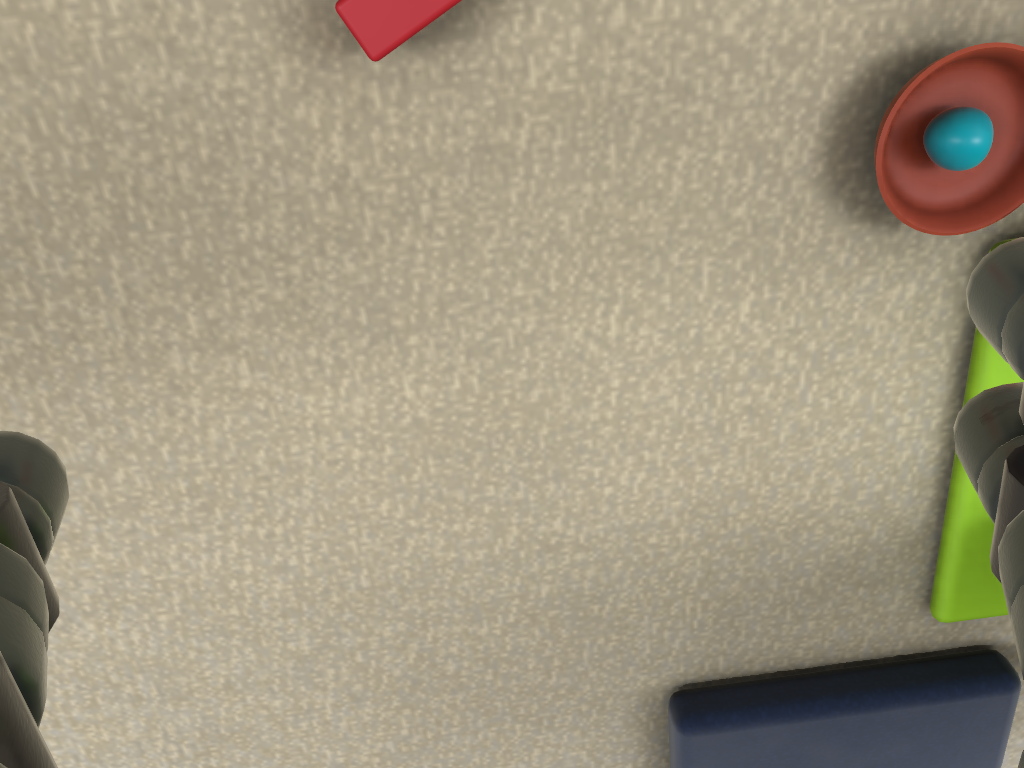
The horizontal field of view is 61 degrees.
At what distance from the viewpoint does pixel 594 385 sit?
32.7cm

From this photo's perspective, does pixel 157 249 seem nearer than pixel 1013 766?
Yes

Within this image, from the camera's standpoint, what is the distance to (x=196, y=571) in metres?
0.36

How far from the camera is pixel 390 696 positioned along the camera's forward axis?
0.40 metres

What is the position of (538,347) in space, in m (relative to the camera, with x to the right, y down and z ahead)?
(0.010, -0.013, 0.318)

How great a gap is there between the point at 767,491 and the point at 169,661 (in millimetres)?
267

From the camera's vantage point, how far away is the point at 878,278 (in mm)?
313

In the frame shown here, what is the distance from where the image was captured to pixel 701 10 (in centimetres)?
26.5

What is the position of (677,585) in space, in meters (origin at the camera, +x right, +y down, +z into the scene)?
(0.072, 0.088, 0.379)

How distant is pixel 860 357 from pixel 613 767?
24.2 cm

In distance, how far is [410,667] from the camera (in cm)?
39.2

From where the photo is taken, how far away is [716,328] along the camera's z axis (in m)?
0.32

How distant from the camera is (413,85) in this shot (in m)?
0.27

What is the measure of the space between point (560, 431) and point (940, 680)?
0.22m

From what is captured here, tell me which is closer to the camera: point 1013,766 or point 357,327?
point 357,327

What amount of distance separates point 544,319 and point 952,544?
20.2 centimetres

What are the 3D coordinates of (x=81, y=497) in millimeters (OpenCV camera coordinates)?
(-166, 44, 336)

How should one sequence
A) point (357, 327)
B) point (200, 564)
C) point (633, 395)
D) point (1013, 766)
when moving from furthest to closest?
point (1013, 766) → point (200, 564) → point (633, 395) → point (357, 327)

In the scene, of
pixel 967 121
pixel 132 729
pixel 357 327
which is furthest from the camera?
pixel 132 729

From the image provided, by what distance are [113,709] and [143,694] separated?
1.7 centimetres

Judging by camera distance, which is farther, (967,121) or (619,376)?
(619,376)

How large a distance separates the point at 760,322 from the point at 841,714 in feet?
0.64

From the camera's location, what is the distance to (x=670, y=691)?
41.1cm
